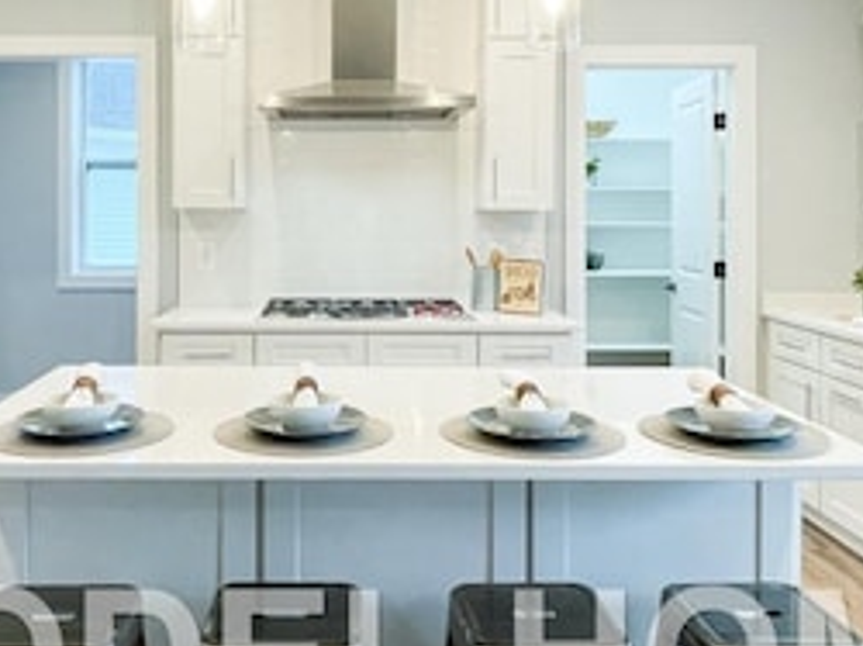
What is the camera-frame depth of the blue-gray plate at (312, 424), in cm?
193.2
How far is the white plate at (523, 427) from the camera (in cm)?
190.3
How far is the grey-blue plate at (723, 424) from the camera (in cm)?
189.2
